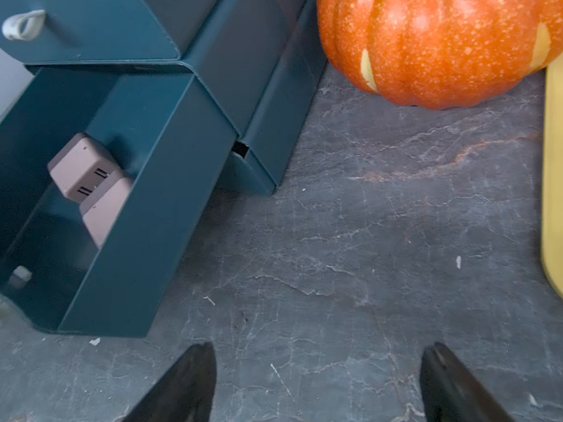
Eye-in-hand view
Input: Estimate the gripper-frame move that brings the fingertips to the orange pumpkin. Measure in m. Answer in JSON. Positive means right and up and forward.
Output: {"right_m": 0.087, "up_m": 0.088, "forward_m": 0.168}
